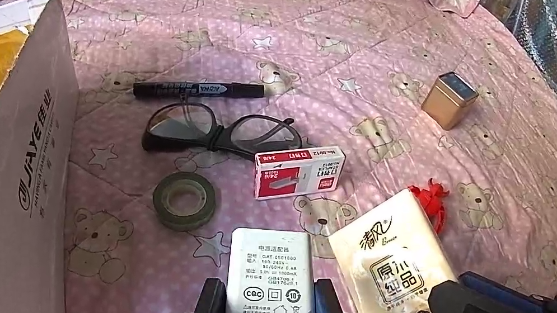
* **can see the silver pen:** N
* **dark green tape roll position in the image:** (187, 202)
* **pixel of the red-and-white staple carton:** (300, 173)
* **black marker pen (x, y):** (199, 90)
